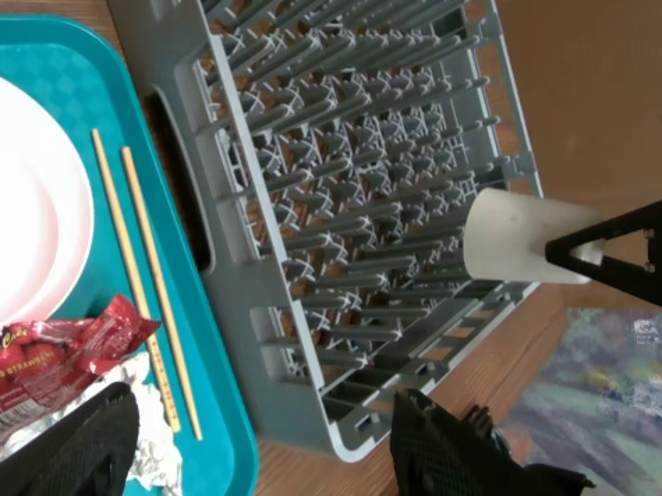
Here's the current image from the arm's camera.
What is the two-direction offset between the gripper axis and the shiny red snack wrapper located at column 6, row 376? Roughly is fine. Move 6 in left and 4 in down.
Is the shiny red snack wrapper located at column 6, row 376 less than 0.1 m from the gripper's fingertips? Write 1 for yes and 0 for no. 0
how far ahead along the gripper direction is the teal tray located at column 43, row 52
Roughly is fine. 11 in.
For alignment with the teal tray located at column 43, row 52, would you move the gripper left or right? Left, no doubt.
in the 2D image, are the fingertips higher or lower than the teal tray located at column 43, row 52 The fingertips are lower in the 2D image.
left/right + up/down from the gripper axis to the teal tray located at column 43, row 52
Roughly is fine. The gripper should go 6 in left and 2 in up.
